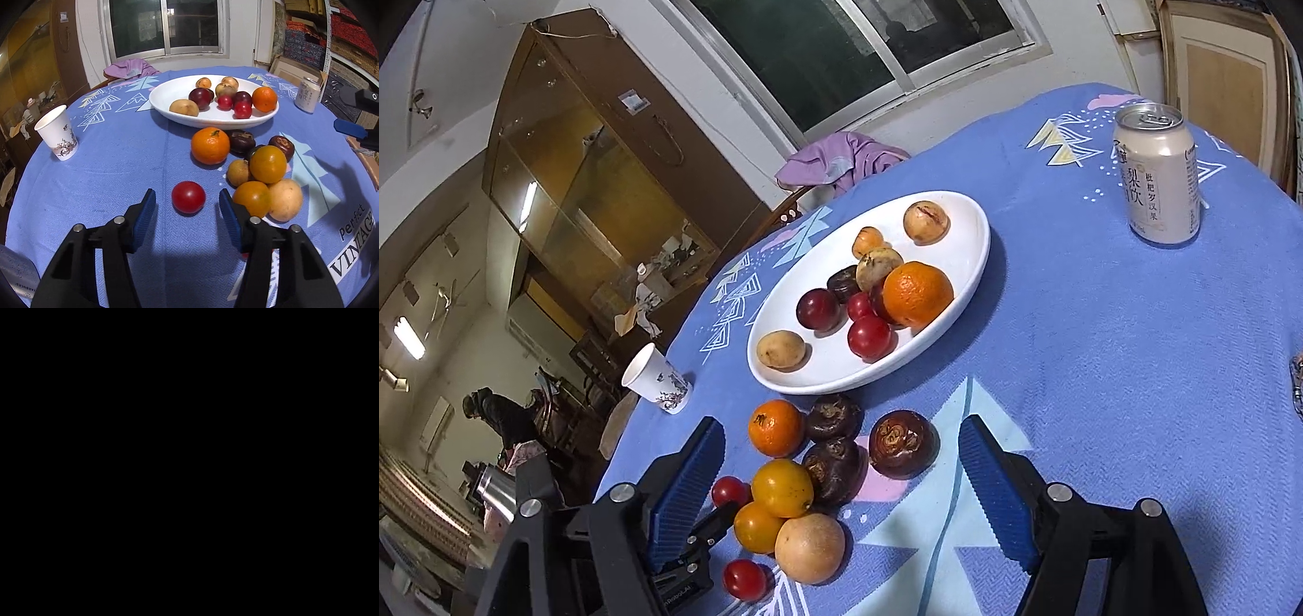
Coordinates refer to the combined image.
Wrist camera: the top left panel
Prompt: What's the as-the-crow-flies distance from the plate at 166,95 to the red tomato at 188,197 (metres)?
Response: Around 0.249m

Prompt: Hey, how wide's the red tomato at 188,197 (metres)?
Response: Around 0.031m

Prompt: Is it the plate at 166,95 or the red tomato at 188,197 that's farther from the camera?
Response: The plate

